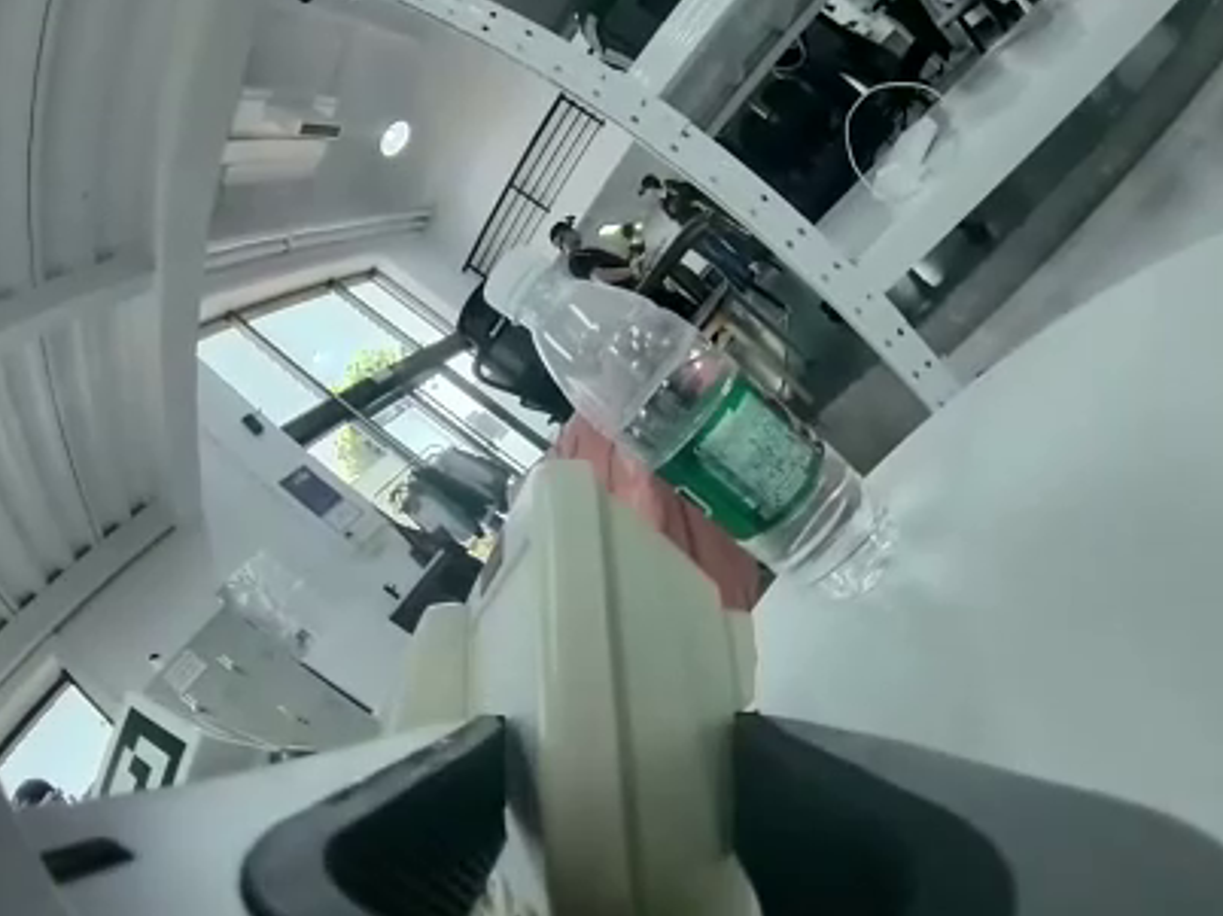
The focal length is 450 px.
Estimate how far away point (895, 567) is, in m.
0.191
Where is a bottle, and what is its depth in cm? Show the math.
Pixel: (637, 369)
Edge pixels: (650, 467), (734, 363)
Apparent size = sqrt((734 - 650)^2 + (467 - 363)^2) = 134 px
Real size: about 5.7 cm
Distance = focal length * real size / apparent size = 450 * 5.7 / 134 = 19.1 cm
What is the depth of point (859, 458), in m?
1.253
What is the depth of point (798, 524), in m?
0.194
